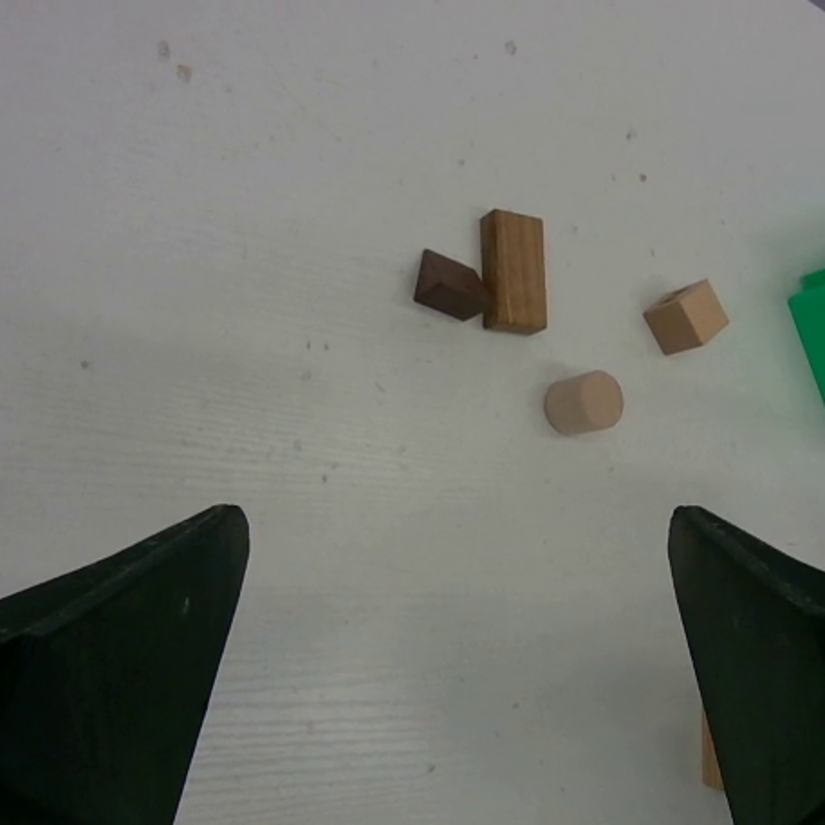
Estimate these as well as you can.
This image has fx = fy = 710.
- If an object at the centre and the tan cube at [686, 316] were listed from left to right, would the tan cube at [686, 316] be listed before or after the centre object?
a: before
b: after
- b
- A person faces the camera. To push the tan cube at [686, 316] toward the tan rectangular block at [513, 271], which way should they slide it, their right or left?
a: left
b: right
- b
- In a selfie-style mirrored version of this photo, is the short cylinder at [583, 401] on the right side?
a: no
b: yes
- a
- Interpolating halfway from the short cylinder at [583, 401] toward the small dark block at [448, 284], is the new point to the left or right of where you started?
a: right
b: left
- b
